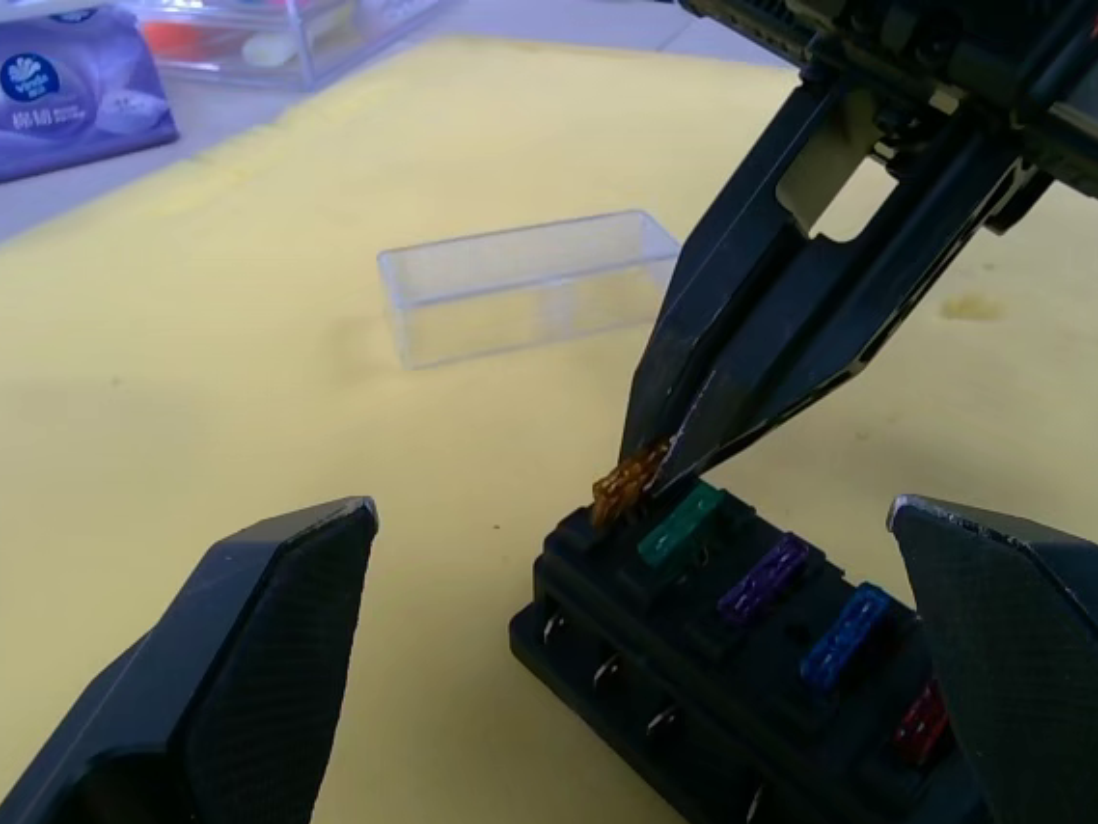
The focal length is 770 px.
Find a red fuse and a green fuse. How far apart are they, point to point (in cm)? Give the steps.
Red fuse: pixel (923, 724), depth ≈ 10.9 cm
Green fuse: pixel (674, 531), depth ≈ 13.1 cm
Difference in the image plane ≈ 4.2 cm
Depth difference = 13.1 - 10.9 = 2.2 cm
Distance = sqrt(difference in the image plane^2 + depth difference^2) = sqrt(4.2^2 + 2.2^2) = 4.7 cm
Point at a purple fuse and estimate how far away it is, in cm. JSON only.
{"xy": [774, 574], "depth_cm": 12.6}
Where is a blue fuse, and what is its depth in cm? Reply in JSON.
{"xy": [863, 612], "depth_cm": 12.0}
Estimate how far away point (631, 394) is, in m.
0.136
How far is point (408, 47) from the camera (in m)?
0.495
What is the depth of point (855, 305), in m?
0.114
